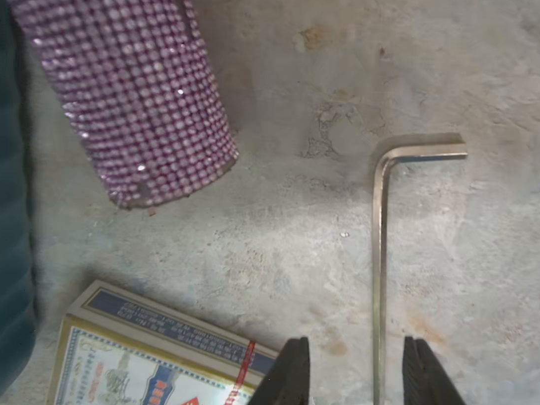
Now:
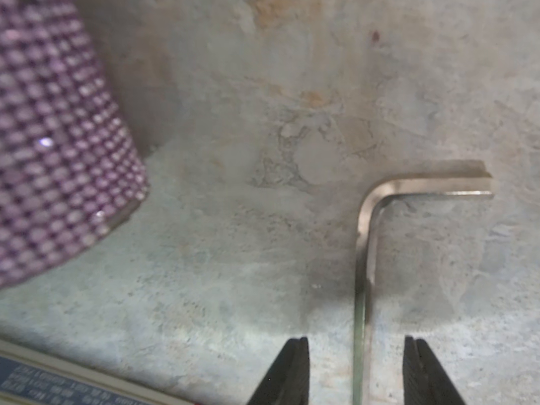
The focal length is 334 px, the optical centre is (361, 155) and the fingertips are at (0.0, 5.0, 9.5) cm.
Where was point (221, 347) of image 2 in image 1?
[273, 288]
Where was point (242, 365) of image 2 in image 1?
[287, 304]
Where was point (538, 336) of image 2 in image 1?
[515, 274]
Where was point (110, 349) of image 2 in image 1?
[189, 292]
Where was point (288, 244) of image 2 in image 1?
[324, 200]
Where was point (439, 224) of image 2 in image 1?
[431, 182]
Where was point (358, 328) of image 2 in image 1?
[375, 269]
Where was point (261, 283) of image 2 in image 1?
[304, 232]
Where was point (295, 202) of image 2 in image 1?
[329, 168]
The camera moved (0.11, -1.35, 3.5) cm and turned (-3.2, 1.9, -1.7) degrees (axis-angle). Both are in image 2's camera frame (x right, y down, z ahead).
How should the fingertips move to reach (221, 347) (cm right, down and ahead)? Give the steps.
Match in image 1: (273, 288)
Lens distortion: small
Corrected for the turn = (273, 288) rotated by (3.2, -1.9, 1.7) degrees = (259, 265)
Disparity in y = 265 - 347 = -82 px
Pixels from centre = 265 - 155 = 110 px
Depth = (focal length × move down - pixels from centre × move ahead) / disparity = (334 × (-1.35) - 110 × 3.5) / (-82) = (-450.9 - 385) / (-82) = -835.9 / (-82) = 10.2 cm
Right of the camera ≈ -4.3 cm
Down from the camera ≈ 5.5 cm
From the fingertips = (right, down, depth) - fingertips = (-4.3, 5.5, 10.2) - (0.0, 5.0, 9.5) = (-4.3, 0.5, 0.7) cm
Between the fingers? maybe
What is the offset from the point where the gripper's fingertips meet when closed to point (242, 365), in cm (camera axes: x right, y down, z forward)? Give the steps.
Match in image 1: (287, 304)
Lens distortion: small
Corrected for the turn = (287, 304) rotated by (3.2, -1.9, 1.7) degrees = (273, 281)
Disparity in y = 281 - 365 = -84 px
Pixels from centre = 281 - 155 = 126 px
Depth = (focal length × move down - pixels from centre × move ahead) / disparity = (334 × (-1.35) - 126 × 3.5) / (-84) = (-450.9 - 441) / (-84) = -891.9 / (-84) = 10.6 cm
Right of the camera ≈ -3.8 cm
Down from the camera ≈ 6.2 cm
From the fingertips = (right, down, depth) - fingertips = (-3.8, 6.2, 10.6) - (0.0, 5.0, 9.5) = (-3.8, 1.2, 1.1) cm
Between the fingers? maybe
